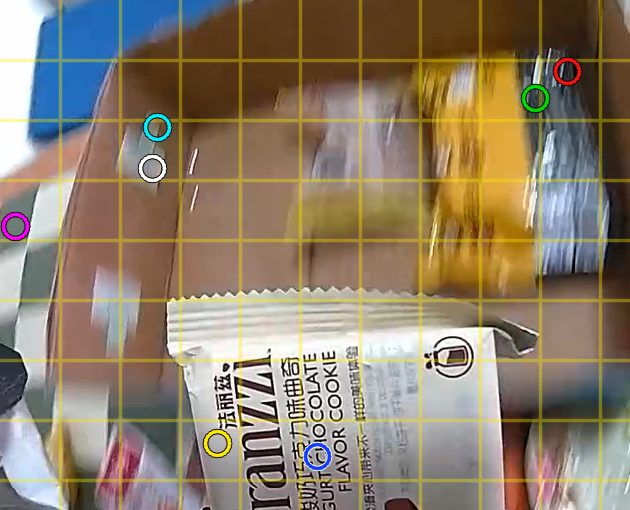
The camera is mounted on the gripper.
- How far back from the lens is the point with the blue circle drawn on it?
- ~0.088 m
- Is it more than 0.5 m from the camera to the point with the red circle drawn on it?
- no
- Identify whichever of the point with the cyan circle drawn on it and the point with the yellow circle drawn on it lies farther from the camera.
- the point with the cyan circle drawn on it
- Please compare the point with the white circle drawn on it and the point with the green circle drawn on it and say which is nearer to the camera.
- the point with the green circle drawn on it
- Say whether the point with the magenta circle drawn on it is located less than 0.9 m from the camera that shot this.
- yes
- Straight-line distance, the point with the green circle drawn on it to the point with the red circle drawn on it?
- ~0.036 m
